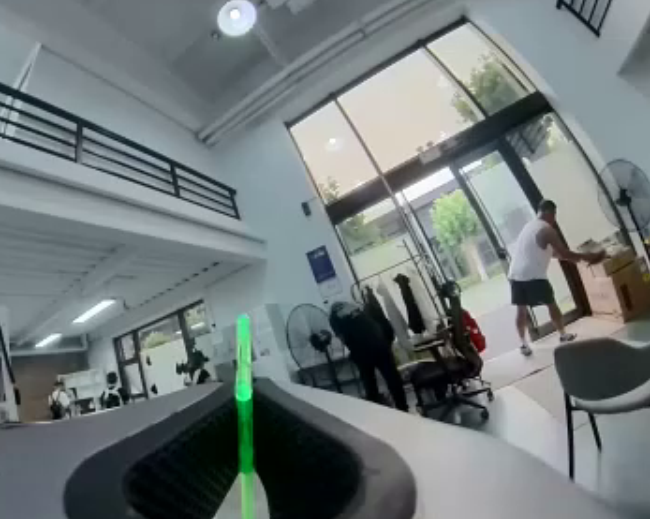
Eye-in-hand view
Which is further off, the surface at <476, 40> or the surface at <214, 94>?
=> The surface at <214, 94>.
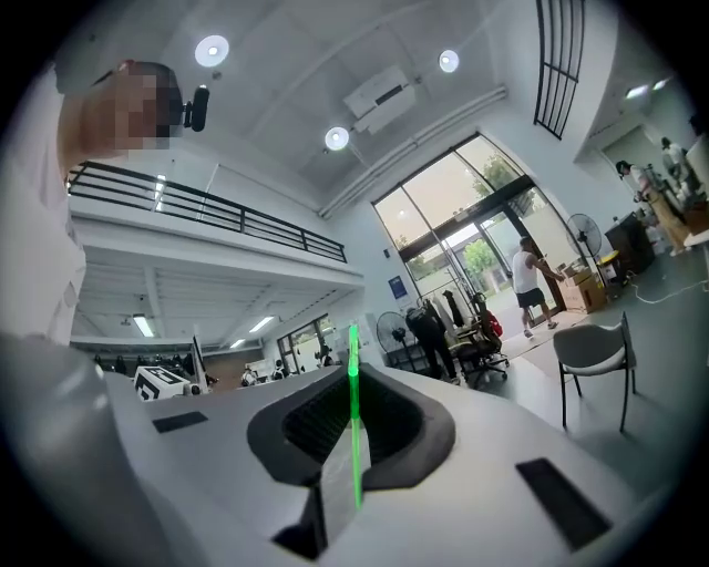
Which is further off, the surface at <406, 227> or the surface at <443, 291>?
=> The surface at <406, 227>.
